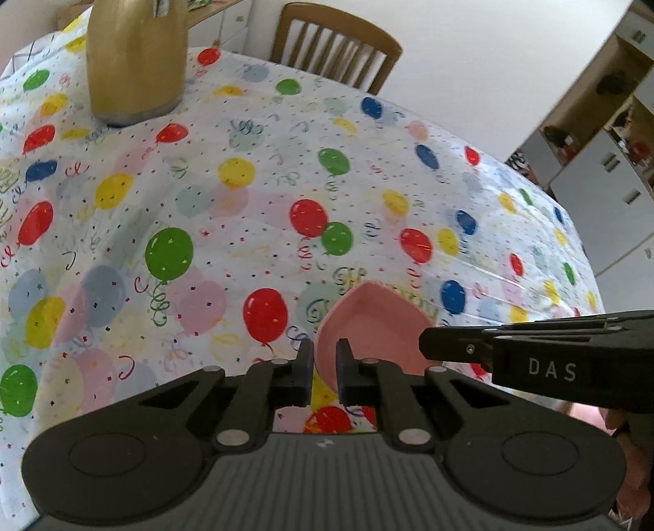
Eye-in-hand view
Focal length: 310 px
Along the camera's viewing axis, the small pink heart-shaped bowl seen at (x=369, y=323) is 18.2 cm out.
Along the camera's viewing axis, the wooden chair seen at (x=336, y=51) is 94.5 cm out.
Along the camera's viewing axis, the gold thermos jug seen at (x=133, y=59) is 24.4 cm out.
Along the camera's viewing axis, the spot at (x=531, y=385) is 8.2 cm out.
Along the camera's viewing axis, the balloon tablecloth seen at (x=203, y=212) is 28.0 cm out.
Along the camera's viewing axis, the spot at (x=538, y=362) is 7.9 cm out.
